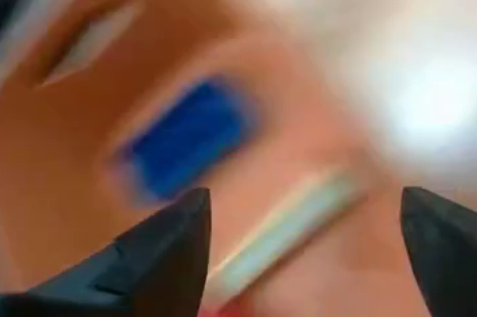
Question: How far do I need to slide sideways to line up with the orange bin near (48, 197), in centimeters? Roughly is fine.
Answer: 11 cm left

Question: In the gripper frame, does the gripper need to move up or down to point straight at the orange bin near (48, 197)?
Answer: Down

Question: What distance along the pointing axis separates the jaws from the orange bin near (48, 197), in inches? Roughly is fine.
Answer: About 3 in

